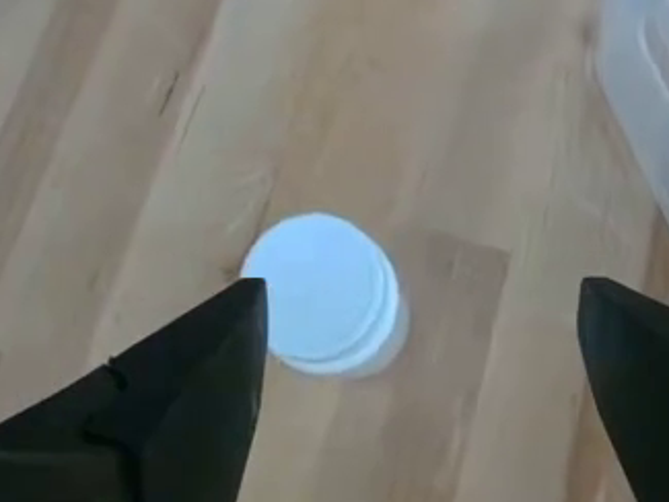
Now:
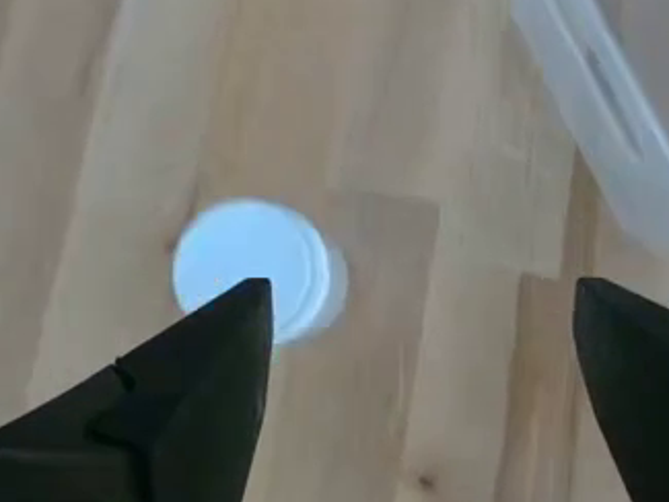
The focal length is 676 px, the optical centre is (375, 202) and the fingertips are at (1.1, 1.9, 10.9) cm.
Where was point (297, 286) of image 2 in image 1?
[360, 317]
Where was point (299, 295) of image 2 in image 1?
[362, 327]
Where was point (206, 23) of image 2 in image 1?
[291, 57]
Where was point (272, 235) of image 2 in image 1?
[345, 248]
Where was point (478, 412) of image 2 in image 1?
[536, 479]
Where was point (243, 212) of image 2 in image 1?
[318, 222]
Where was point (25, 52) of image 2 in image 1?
[113, 71]
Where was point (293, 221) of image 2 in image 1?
[365, 241]
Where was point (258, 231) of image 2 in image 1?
[330, 242]
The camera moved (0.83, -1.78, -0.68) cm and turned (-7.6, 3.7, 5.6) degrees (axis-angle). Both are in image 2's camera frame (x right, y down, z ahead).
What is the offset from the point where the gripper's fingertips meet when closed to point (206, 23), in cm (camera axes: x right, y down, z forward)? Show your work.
Match in image 1: (291, 57)
Lens distortion: small
With the camera's turn undone = (291, 57) rotated by (7.6, -3.7, -5.6) degrees = (223, -31)
Shift in y = -31 - 23 = -54 px
Pixels from centre = -31 - 202 = -233 px
Depth = (focal length * move down - pixels from centre * move ahead) / shift = (676 * (-1.78) - (-233) * (-0.68)) / (-54) = (-1203.28 - 158.44) / (-54) = -1361.72 / (-54) = 25.2 cm
Right of the camera = (x - centre x) * depth / focal length = (206 - 375) * 25.2 / 676 = -6.3 cm
Down from the camera = (y - centre y) * depth / focal length = (23 - 202) * 25.2 / 676 = -6.7 cm
Offset = (right, down, depth) - fingertips = (-6.3, -6.7, 25.2) - (1.1, 1.9, 10.9) = (-7.4, -8.6, 14.3) cm
If I closed now, would that point be between the fingertips? no
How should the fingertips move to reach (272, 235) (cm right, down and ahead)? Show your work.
Match in image 1: (345, 248)
Lens distortion: small
With the camera's turn undone = (345, 248) rotated by (7.6, -3.7, -5.6) degrees = (301, 163)
Shift in y = 163 - 235 = -72 px
Pixels from centre = 163 - 202 = -39 px
Depth = (focal length * move down - pixels from centre * move ahead) / shift = (676 * (-1.78) - (-39) * (-0.68)) / (-72) = (-1203.28 - 26.52) / (-72) = -1229.8 / (-72) = 17.1 cm
Right of the camera = (x - centre x) * depth / focal length = (272 - 375) * 17.1 / 676 = -2.6 cm
Down from the camera = (y - centre y) * depth / focal length = (235 - 202) * 17.1 / 676 = 0.8 cm
Offset = (right, down, depth) - fingertips = (-2.6, 0.8, 17.1) - (1.1, 1.9, 10.9) = (-3.7, -1.1, 6.2) cm
If I closed now, would that point be between the fingertips? no
